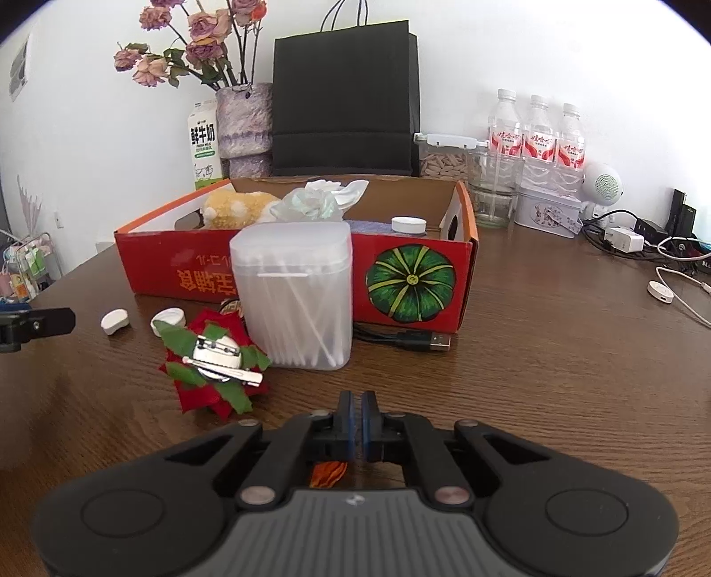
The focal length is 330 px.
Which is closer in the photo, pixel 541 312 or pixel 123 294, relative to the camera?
pixel 541 312

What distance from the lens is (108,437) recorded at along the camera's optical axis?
0.496 ft

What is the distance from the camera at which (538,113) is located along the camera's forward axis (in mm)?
429

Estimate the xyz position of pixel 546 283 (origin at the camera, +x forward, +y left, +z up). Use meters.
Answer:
(0.304, -0.199, 0.039)

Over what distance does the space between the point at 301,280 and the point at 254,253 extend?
0.030 metres

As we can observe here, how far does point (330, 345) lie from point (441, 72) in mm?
575

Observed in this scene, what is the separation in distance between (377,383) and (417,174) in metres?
0.427

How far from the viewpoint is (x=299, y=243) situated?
16.6cm

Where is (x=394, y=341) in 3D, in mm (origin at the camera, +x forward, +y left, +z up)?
(221, -26, -14)

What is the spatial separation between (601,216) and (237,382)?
630 millimetres

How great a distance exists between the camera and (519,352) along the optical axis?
0.706 ft

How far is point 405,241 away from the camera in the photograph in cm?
20.0

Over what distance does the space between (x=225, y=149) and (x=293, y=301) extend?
54.6 centimetres

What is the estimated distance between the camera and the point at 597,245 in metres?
0.415

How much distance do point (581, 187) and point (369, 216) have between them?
16.02 inches

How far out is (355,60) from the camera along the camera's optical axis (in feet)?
1.363

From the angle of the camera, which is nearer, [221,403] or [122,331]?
[221,403]

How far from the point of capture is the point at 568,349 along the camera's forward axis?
21.5 centimetres

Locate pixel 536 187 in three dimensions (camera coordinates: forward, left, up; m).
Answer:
(0.447, -0.291, 0.216)

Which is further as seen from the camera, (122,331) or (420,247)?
(122,331)

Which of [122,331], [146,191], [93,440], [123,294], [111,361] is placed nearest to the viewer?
[93,440]

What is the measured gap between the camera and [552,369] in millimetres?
199

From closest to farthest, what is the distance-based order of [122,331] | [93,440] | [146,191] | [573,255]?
[93,440] < [122,331] < [573,255] < [146,191]
